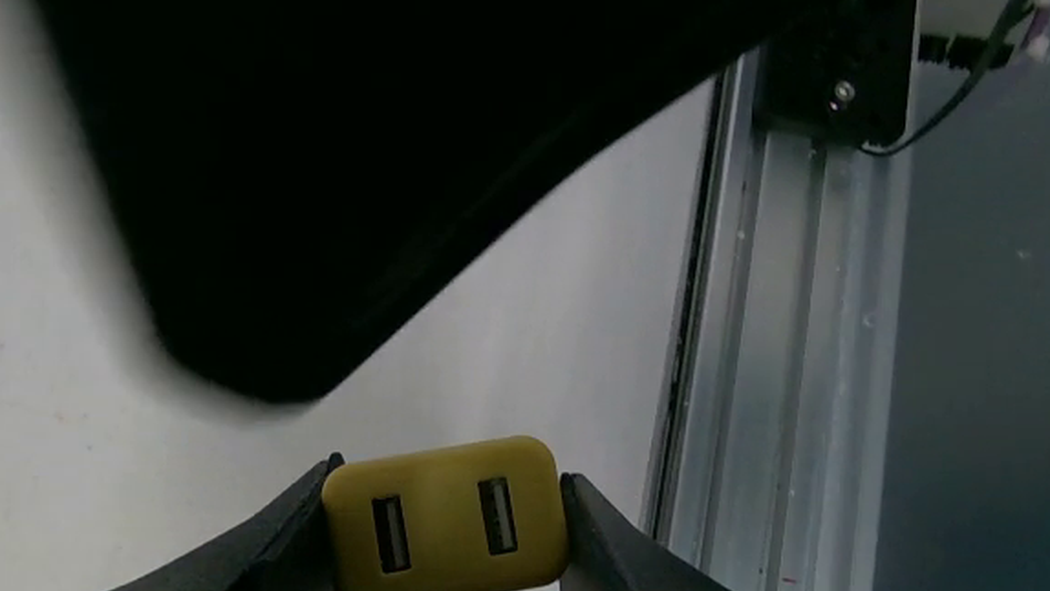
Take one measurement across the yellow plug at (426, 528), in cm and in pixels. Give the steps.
Real span ~ 3.9 cm
Edge pixels: (333, 544), (562, 505)
Span in the image = sqrt((562 - 333)**2 + (544 - 505)**2) = 232 px
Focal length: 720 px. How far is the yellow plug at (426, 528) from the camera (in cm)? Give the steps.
Distance = focal length * real span / span in the image = 720 * 3.9 / 232 = 12.1 cm
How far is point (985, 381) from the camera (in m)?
0.32
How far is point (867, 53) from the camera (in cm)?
34.0
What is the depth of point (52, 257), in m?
0.31
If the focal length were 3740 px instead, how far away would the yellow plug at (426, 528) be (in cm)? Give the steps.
Distance = focal length * real span / span in the image = 3740 * 3.9 / 232 = 62.9 cm
